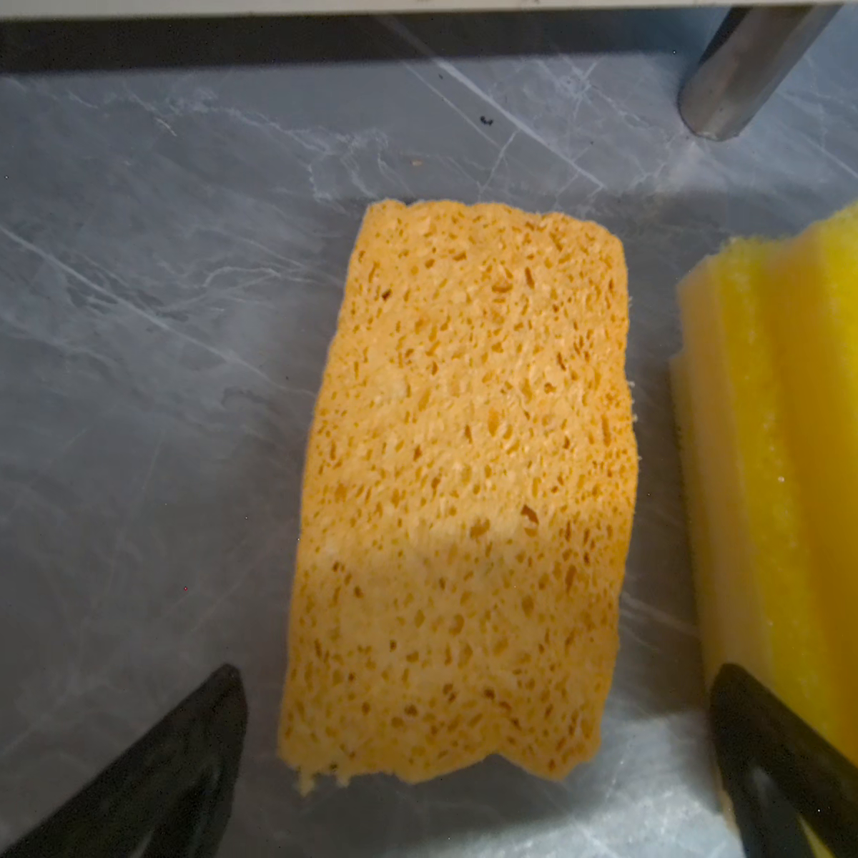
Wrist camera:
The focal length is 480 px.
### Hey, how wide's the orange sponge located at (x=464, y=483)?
67 mm

